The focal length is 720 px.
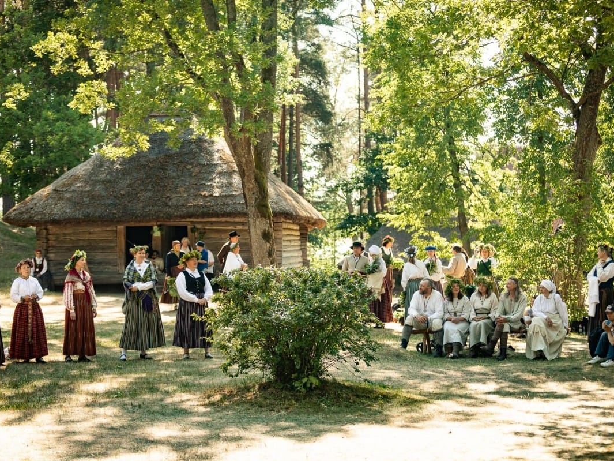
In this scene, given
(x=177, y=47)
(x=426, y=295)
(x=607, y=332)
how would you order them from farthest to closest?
(x=177, y=47)
(x=426, y=295)
(x=607, y=332)

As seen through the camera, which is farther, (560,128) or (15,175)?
(15,175)

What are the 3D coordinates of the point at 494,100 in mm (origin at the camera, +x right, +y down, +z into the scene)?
(5869, -4081, 22552)

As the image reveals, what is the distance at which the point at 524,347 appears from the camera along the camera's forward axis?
13.0m

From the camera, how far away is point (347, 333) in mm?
8097

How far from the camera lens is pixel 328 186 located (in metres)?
43.3

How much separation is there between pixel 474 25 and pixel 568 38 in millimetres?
1606

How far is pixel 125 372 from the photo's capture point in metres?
10.2

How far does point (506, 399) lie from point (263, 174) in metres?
8.04

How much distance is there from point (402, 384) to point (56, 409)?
420cm

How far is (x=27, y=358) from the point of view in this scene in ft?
35.9

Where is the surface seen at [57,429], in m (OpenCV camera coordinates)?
(-2.40, 1.92, 6.99)

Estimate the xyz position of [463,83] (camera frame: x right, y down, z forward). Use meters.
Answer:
(3.27, -3.06, 15.05)

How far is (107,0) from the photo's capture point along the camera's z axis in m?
15.5

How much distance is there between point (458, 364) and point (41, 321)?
251 inches

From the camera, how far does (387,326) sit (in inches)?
611

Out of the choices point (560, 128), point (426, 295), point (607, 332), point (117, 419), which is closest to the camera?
point (117, 419)

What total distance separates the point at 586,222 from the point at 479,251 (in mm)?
2184

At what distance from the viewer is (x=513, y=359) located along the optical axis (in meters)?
11.6

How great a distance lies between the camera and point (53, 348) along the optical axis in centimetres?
1251

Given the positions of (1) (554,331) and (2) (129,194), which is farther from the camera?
(2) (129,194)

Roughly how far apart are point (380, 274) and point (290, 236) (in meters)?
10.8

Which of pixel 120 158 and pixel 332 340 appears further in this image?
pixel 120 158
